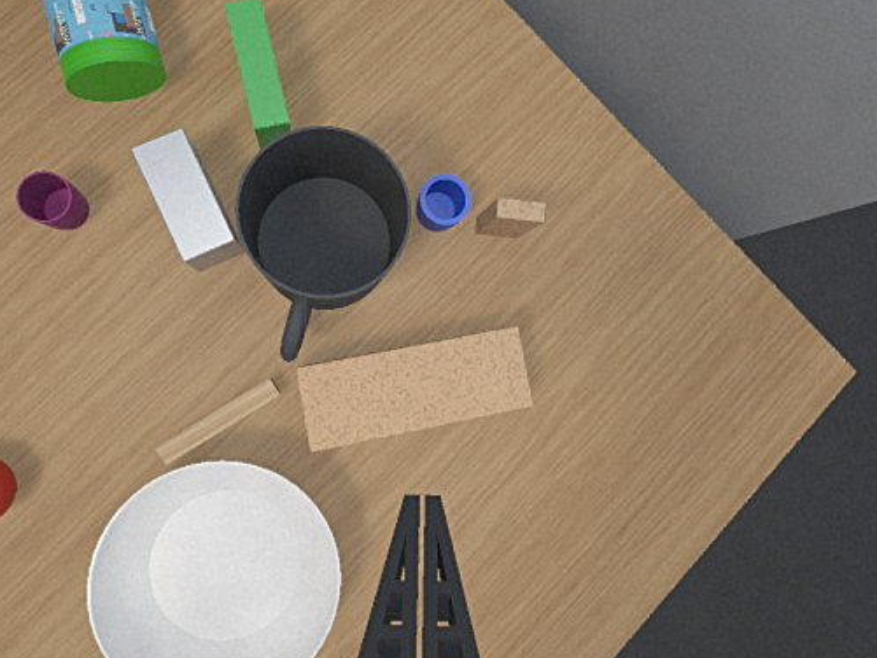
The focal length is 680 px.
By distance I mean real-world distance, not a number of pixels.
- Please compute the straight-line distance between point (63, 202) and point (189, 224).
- Roughly 4.2 inches
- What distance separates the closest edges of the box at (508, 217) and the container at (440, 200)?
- Roughly 0.5 inches
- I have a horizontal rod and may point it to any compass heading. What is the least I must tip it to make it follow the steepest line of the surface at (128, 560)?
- Roughly 49°
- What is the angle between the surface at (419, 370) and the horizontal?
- Roughly 0°
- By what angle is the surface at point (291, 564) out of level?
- Roughly 1°
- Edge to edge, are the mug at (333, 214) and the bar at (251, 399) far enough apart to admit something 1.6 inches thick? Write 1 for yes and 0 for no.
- 0
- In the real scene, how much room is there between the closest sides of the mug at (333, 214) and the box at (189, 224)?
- Roughly 0.3 inches
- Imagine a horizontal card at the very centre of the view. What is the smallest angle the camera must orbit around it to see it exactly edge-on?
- Roughly 80°
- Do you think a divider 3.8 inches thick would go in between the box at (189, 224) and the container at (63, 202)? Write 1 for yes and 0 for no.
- 0
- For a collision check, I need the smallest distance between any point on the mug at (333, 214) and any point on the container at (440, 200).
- Roughly 0.8 inches
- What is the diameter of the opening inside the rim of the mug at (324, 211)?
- Roughly 3.6 inches
